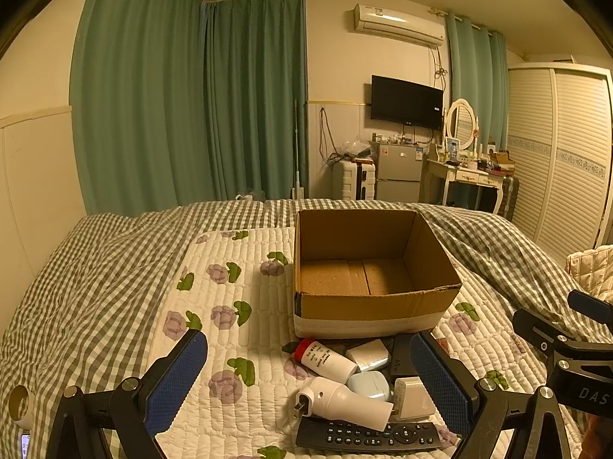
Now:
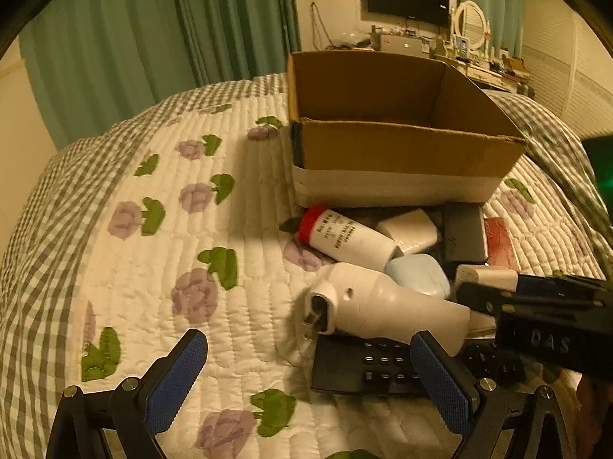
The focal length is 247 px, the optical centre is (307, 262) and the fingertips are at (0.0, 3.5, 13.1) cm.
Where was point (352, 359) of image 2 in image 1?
[321, 431]
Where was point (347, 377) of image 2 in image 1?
[317, 439]
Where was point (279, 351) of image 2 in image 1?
[277, 424]
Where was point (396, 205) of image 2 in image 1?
[362, 337]
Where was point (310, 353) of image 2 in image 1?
[296, 427]
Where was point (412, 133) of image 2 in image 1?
[372, 299]
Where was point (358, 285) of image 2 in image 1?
[326, 390]
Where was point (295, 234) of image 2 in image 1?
[292, 354]
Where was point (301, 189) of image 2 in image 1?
[298, 327]
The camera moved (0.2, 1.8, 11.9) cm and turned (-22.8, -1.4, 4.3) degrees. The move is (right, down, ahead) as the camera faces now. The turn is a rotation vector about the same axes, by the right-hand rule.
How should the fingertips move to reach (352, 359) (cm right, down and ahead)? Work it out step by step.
In image 1: (321, 431)
Lens distortion: too large to triangulate
Depth ≈ 13.3 cm
Right of the camera ≈ 2.6 cm
Down from the camera ≈ 5.6 cm
Offset = (right, down, depth) - fingertips = (2.6, 5.6, 13.3) - (0.0, 3.5, 13.1) = (2.6, 2.1, 0.2) cm
Is that point where the fingertips would close? no
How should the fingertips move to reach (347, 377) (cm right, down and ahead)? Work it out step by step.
In image 1: (317, 439)
Lens distortion: too large to triangulate
Depth ≈ 12.5 cm
Right of the camera ≈ 2.2 cm
Down from the camera ≈ 6.4 cm
Offset = (right, down, depth) - fingertips = (2.2, 6.4, 12.5) - (0.0, 3.5, 13.1) = (2.2, 2.9, -0.6) cm
Is that point where the fingertips would close? no
